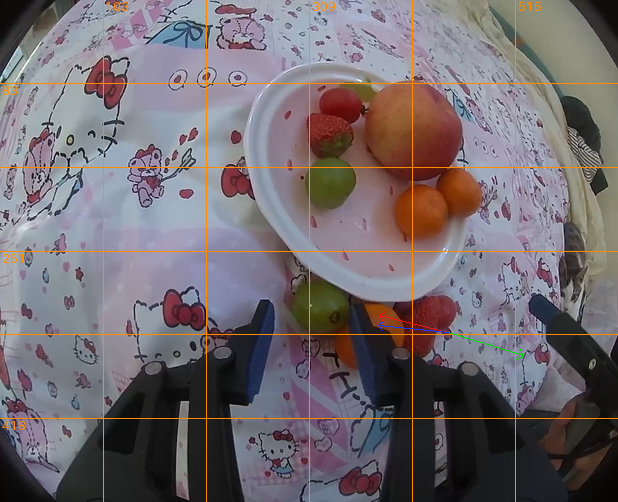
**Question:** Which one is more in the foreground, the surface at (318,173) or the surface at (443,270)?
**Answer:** the surface at (318,173)

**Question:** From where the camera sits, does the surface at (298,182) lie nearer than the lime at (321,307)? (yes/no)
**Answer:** no

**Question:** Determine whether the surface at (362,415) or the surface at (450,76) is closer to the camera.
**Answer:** the surface at (362,415)

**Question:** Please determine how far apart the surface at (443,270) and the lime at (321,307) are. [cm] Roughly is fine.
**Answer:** 11 centimetres

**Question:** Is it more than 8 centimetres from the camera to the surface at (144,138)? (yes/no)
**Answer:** yes

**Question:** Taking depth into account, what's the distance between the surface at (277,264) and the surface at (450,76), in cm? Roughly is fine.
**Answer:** 36 centimetres

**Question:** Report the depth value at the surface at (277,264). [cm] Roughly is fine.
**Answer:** 13 centimetres

